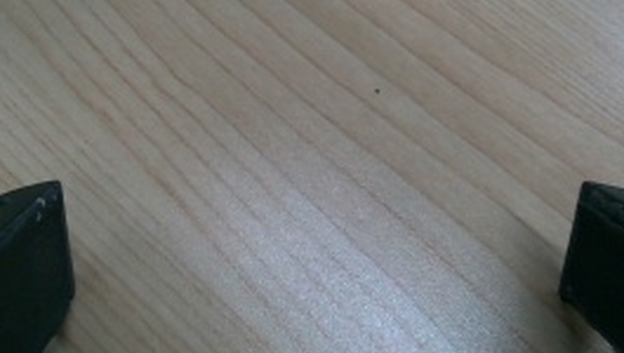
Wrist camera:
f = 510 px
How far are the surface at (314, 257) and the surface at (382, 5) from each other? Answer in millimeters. 69 millimeters
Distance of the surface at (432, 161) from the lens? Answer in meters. 0.113 meters
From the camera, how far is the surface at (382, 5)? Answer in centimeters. 13.2 centimeters
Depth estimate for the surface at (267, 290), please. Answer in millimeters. 98 millimeters
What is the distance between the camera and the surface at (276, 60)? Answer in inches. 4.8 inches
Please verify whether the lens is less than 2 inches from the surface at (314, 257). no
